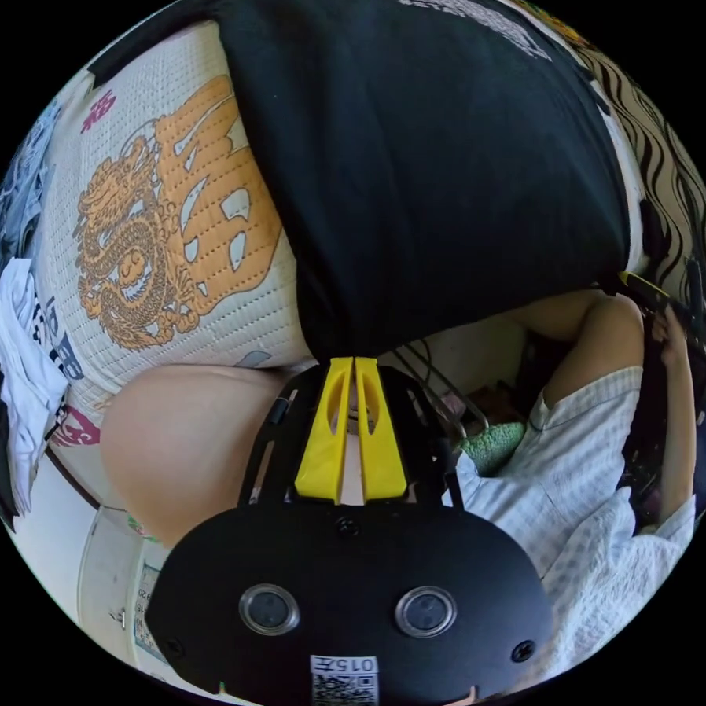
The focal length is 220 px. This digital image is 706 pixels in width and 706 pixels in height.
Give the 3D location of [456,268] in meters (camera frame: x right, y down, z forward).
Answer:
(0.083, -0.068, 0.159)

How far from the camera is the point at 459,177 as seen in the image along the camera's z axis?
0.387 feet

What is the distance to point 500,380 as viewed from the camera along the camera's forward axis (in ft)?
3.316

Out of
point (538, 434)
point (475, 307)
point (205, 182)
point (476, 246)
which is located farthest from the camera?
point (538, 434)

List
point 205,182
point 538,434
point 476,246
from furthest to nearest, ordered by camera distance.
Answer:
point 538,434
point 476,246
point 205,182

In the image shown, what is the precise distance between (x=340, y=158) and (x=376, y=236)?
0.056 meters

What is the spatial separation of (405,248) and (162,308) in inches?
7.46

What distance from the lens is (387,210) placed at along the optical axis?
125 mm

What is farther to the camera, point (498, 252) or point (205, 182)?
point (498, 252)

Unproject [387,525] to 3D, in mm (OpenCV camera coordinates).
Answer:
(9, 44, 45)

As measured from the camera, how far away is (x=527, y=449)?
0.814 ft

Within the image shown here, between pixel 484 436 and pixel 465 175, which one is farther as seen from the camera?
pixel 484 436

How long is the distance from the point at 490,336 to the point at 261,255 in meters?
1.048

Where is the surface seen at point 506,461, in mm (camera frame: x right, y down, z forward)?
(244, 171, 273)

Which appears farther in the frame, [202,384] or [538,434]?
[538,434]

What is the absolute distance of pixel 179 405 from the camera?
0.468 ft

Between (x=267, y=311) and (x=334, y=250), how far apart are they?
66mm

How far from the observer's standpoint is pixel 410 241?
140 mm

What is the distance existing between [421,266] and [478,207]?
0.069m

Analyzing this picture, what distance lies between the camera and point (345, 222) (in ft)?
0.406

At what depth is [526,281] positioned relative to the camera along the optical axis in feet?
0.603

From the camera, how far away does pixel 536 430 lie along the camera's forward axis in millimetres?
251
